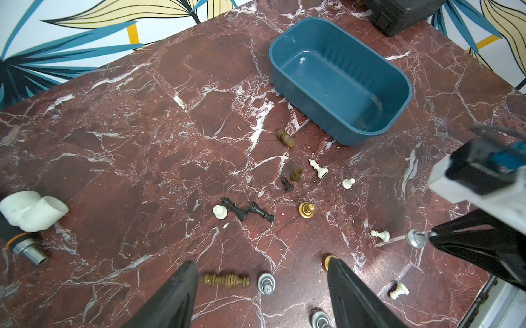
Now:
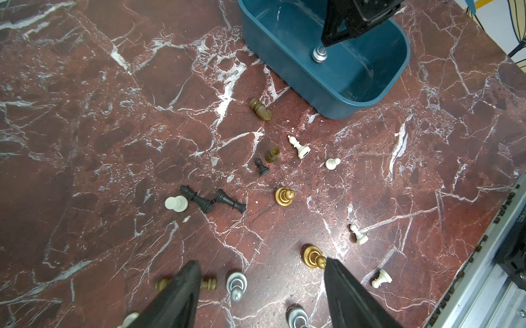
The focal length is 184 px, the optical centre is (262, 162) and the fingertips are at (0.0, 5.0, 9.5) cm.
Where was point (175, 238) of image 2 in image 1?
[216, 241]
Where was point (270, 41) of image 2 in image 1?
[292, 84]
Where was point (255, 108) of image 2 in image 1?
[281, 137]
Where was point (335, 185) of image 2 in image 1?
[351, 202]
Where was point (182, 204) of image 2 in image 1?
[223, 213]
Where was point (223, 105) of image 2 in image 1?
[255, 135]
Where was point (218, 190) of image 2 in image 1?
[252, 202]
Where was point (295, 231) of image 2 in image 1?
[316, 241]
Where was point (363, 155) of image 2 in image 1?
[377, 177]
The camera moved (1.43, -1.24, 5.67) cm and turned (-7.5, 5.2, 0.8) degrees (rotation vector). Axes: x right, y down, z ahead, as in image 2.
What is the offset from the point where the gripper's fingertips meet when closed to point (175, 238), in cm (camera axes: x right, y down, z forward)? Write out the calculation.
In image 1: (216, 241)
Lens distortion: small
Corrected for the turn = (216, 241) rotated by (7.5, -5.2, -0.8) degrees = (201, 216)
Parallax in x = 201 − 175 = 26 px
Pixels from centre = 201 − 262 = -61 px
Depth = (focal length × move right − pixels from centre × move ahead) ÷ parallax = (184 × 1.43 − (-61) × 5.67) ÷ 26 = (263.12 − (-345.87)) ÷ 26 = 608.99 ÷ 26 = 23.4 cm
Right of the camera ≈ -11.0 cm
Down from the camera ≈ 9.1 cm
Offset = (right, down, depth) − fingertips = (-11.0, 9.1, 23.4) − (0.0, 5.0, 9.5) = (-11.0, 4.1, 13.9) cm
If I closed now, would that point be between the fingertips? no
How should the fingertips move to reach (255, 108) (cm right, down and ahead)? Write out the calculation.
In image 1: (281, 137)
Lens distortion: small, but non-square pixels can throw off triangulation
Estimated depth ≈ 27.2 cm
Right of the camera ≈ -1.0 cm
Down from the camera ≈ -7.5 cm
Offset = (right, down, depth) − fingertips = (-1.0, -7.5, 27.2) − (0.0, 5.0, 9.5) = (-1.0, -12.5, 17.7) cm
If I closed now, would that point be between the fingertips? no
